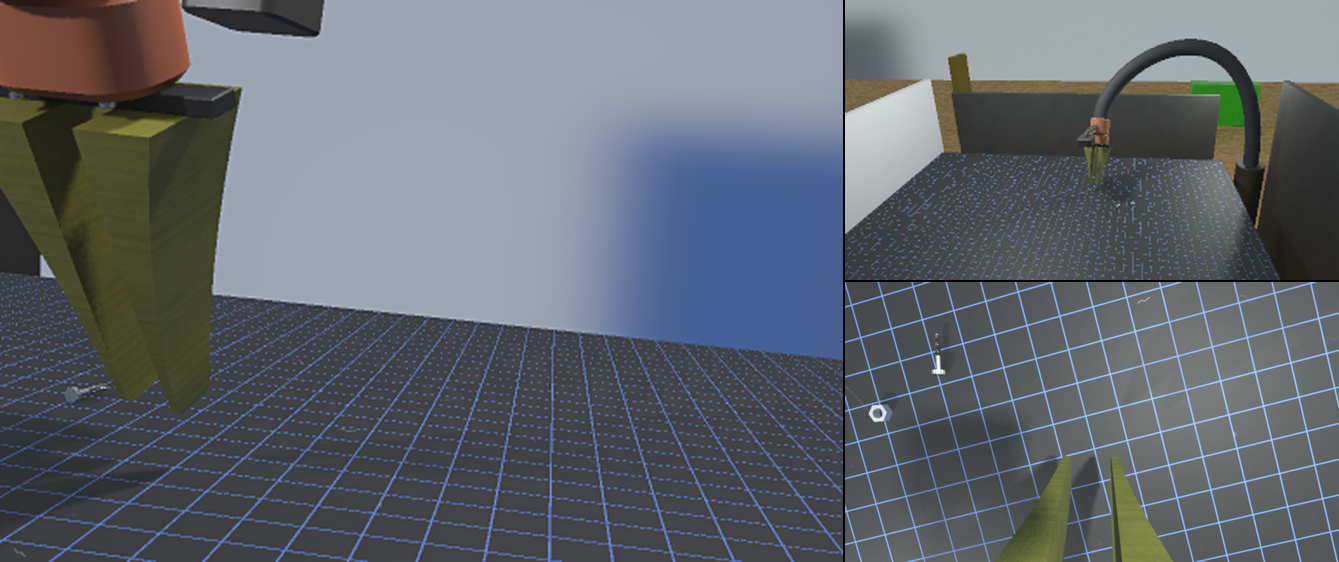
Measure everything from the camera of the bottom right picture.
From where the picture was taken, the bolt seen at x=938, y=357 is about 161 millimeters away.
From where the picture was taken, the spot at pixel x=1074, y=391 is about 163 millimeters away.
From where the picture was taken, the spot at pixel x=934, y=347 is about 166 millimeters away.
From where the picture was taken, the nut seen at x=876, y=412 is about 167 millimeters away.
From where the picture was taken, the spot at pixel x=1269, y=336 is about 156 millimeters away.
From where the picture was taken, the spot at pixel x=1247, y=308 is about 156 millimeters away.
